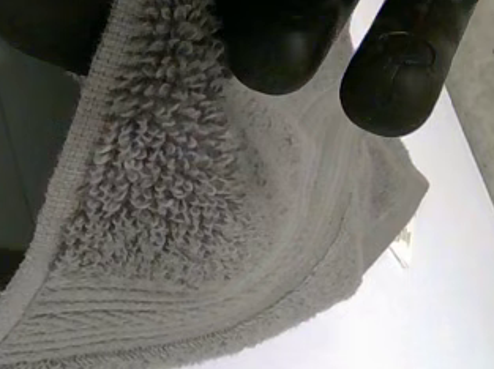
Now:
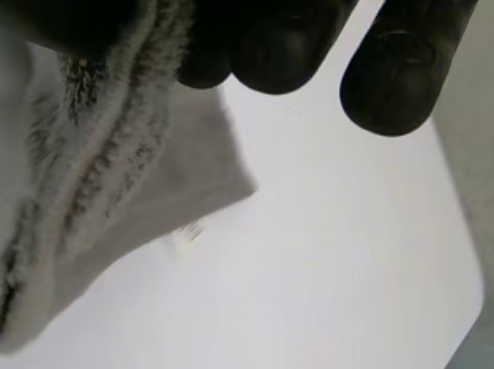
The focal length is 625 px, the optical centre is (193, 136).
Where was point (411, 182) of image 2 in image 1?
out of view
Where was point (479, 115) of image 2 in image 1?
out of view
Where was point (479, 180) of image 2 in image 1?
out of view
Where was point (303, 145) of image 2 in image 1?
out of view
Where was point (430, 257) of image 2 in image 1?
out of view
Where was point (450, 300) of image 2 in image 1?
out of view
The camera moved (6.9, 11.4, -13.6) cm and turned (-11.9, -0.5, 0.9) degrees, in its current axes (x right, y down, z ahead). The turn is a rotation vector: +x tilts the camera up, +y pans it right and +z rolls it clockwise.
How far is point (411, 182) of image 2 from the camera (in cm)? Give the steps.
Same point in image 1: out of view, so can't triangulate
Depth by eye ≈ 66.9 cm
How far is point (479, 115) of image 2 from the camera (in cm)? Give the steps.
Same point in image 1: out of view, so can't triangulate
Depth by eye ≈ 72.5 cm
